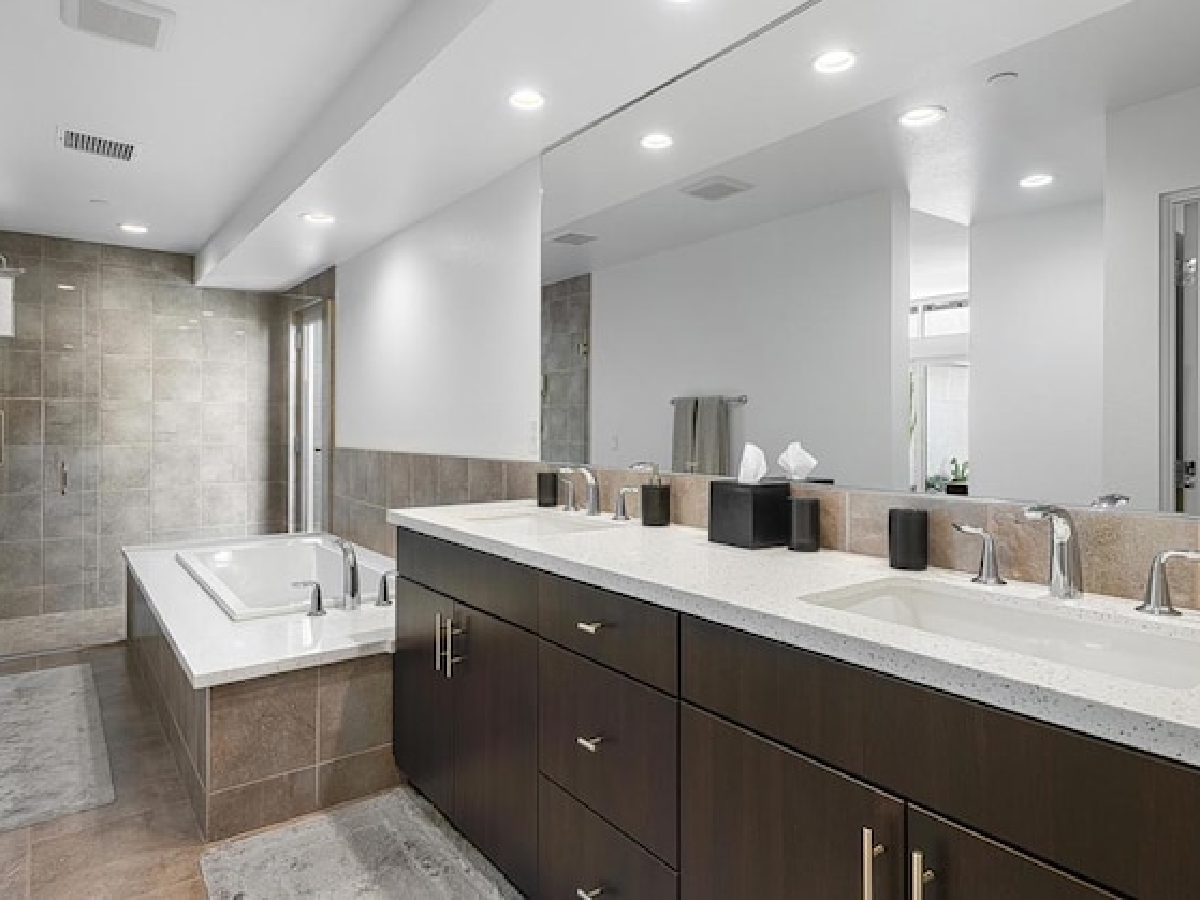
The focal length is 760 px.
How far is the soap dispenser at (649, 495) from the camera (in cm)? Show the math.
Endpoints: (648, 462), (659, 527)
Real size ≈ 19.5 cm
Size in pixels = √((659 - 648)² + (527 - 462)²) = 66 px
Depth = focal length × real size / size in pixels = 760 × 19.5 / 66 = 224.5 cm
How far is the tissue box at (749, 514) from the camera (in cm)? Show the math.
Endpoints: (707, 514), (790, 514)
Real size ≈ 19.7 cm
Size in pixels = 790 - 707 = 83 px
Depth = focal length × real size / size in pixels = 760 × 19.7 / 83 = 180.4 cm
